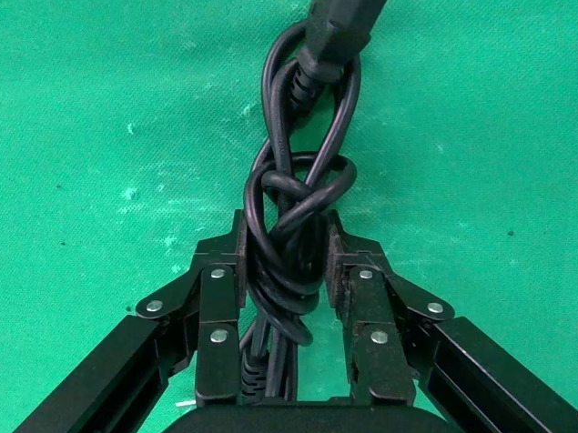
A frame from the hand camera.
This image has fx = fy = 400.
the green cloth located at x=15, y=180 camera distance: 203 millimetres
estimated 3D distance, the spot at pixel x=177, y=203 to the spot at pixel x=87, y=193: 50 millimetres
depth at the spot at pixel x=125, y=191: 201 millimetres
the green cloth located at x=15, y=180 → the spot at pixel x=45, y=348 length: 104 millimetres
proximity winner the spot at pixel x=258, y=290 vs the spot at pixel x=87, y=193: the spot at pixel x=258, y=290
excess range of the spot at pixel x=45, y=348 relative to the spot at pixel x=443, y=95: 50 millimetres
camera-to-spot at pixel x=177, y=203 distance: 201 millimetres
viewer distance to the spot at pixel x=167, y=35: 179 millimetres
